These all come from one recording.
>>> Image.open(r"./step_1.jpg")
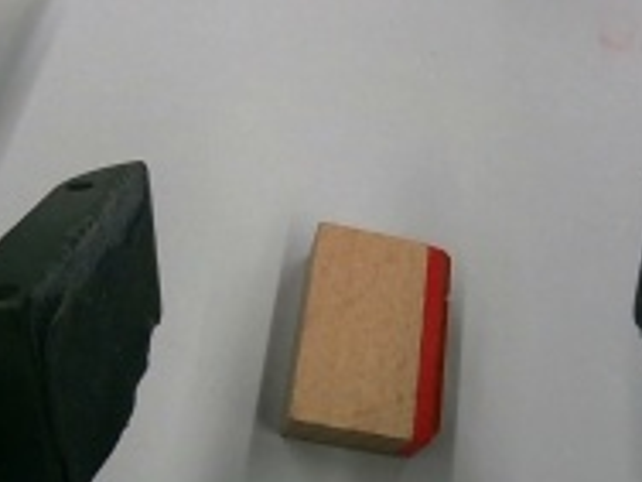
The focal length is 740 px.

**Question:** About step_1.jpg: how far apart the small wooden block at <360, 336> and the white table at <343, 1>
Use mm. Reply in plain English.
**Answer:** A string stretched from the small wooden block at <360, 336> to the white table at <343, 1> would measure 90 millimetres.

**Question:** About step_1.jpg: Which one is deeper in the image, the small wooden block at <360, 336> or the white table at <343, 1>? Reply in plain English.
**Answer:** Comparing the white table at <343, 1> with the small wooden block at <360, 336>, the object at greater depth is the white table.

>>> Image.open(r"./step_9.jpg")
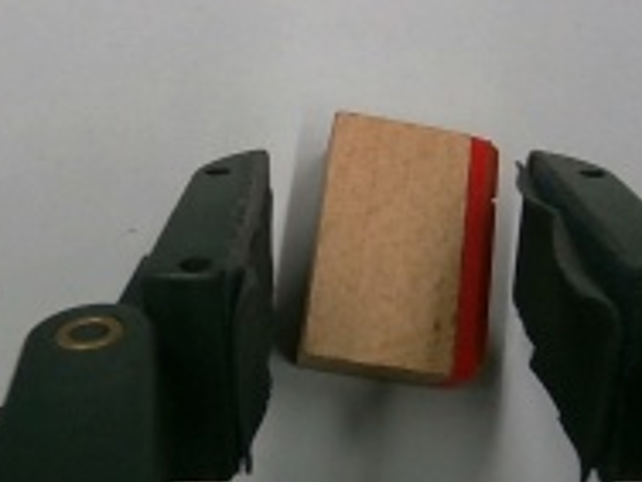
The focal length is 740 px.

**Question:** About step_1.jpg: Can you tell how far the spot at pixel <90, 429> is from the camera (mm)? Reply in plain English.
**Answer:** The distance from the camera to the spot at pixel <90, 429> is 82 millimetres.

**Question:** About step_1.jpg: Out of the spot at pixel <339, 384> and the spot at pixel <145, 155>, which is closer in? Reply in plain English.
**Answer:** Looking at the spot at pixel <339, 384> and the spot at pixel <145, 155>, the camera sits closer to the spot at pixel <339, 384>.

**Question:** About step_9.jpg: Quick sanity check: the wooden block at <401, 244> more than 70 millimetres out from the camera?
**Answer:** yes

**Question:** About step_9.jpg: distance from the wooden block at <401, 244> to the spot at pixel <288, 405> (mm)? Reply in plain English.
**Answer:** The wooden block at <401, 244> and the spot at pixel <288, 405> are 30 millimetres apart.

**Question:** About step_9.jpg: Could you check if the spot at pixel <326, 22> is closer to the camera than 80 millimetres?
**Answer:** no

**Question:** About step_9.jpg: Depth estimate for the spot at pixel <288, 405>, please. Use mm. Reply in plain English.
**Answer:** The depth of the spot at pixel <288, 405> is 111 millimetres.

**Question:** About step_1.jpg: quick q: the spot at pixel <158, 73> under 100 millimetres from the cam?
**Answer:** no

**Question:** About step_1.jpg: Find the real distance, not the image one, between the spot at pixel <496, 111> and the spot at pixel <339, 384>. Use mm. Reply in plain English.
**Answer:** The distance of the spot at pixel <496, 111> from the spot at pixel <339, 384> is about 82 millimetres.

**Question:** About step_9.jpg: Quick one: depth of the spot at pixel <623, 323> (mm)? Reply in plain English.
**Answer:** From the lens, the spot at pixel <623, 323> is about 72 millimetres away.

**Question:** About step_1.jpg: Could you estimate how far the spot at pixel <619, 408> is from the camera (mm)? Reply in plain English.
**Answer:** Measured from the camera, the spot at pixel <619, 408> is 143 millimetres away.

